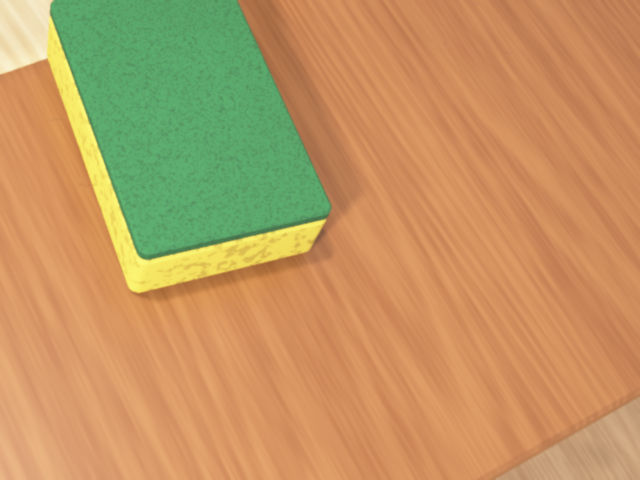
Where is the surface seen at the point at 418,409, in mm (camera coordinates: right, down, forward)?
(36, 61, 359)

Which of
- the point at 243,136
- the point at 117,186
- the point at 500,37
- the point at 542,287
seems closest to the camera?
the point at 117,186

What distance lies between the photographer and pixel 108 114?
1.140ft

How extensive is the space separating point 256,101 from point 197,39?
1.34 inches

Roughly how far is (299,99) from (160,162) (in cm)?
9.1

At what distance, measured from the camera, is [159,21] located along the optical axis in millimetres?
374

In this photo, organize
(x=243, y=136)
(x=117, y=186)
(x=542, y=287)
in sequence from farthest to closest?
(x=542, y=287) > (x=243, y=136) > (x=117, y=186)

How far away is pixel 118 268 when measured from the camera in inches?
13.94

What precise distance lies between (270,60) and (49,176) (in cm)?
11.0

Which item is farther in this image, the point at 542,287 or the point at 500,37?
the point at 500,37

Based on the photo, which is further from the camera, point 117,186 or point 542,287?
point 542,287

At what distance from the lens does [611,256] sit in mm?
419

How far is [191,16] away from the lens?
380 millimetres

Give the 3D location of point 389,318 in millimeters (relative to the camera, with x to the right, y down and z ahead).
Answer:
(26, 30, 375)

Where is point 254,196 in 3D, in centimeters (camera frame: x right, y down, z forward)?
(-2.3, -1.5, 34.7)

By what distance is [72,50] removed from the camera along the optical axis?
1.170 feet

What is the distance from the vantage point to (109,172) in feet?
1.110

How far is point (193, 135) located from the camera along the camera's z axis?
35.3 cm

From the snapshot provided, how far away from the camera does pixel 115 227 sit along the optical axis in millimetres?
347

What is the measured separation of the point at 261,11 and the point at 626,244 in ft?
0.612

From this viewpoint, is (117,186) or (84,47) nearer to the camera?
(117,186)

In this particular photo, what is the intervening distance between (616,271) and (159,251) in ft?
0.650
